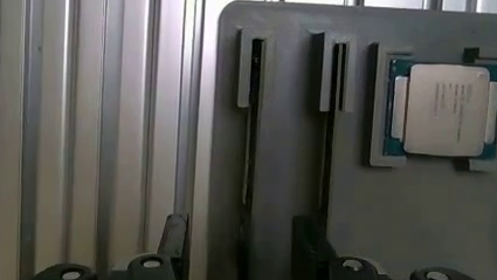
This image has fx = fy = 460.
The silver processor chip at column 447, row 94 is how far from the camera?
21.0 cm.
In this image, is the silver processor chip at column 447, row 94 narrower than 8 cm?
Yes.
